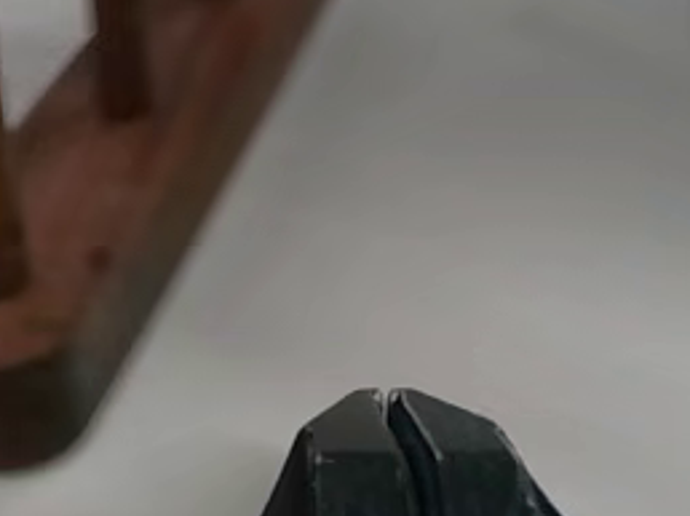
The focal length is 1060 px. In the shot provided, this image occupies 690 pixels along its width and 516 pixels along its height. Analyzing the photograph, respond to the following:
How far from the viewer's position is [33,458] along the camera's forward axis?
117mm

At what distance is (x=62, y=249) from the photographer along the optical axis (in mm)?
124

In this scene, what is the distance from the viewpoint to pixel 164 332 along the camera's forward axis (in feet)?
0.44

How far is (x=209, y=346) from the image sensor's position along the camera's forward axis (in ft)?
0.44

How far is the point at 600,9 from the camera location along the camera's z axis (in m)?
0.21

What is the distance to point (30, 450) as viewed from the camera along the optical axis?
0.383 feet

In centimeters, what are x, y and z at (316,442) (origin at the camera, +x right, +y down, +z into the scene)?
(-0.2, 1.5, 8.5)

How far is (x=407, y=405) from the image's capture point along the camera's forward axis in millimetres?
94

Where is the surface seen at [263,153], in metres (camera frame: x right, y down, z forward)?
(-0.013, -0.016, 0.165)

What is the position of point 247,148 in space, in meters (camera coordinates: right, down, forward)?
(-0.015, -0.016, 0.164)

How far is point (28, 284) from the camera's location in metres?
0.12

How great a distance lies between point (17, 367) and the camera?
0.11 meters
